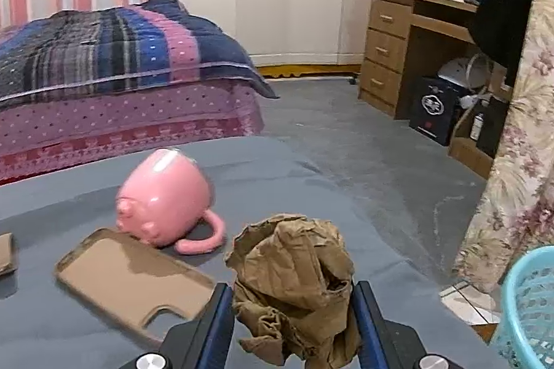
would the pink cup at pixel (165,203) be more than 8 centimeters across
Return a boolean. True
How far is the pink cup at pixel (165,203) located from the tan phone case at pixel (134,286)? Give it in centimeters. 7.5
